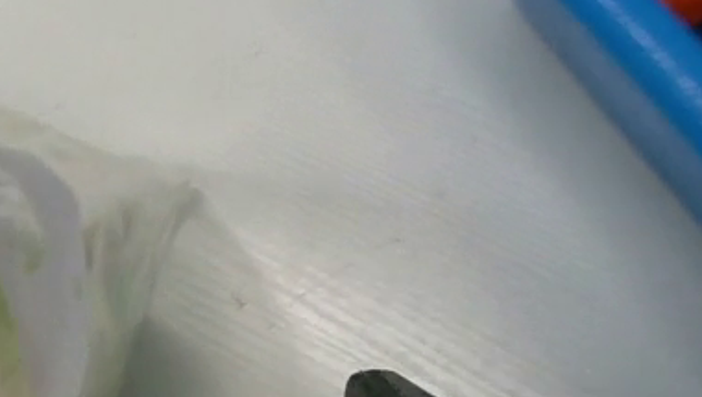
Quick one: depth of the point at x=440, y=187? approximately 35.6 cm
Give me the depth of the point at x=501, y=383. approximately 32.5 cm
What depth would a depth sensor at the camera report for the point at x=447, y=194? approximately 35.4 cm
Please compare the point at x=473, y=37 and the point at x=510, y=360 and say which is nearer to the camera. the point at x=510, y=360
If I'm looking through this camera, how far away is the point at x=279, y=21? approximately 39.8 cm
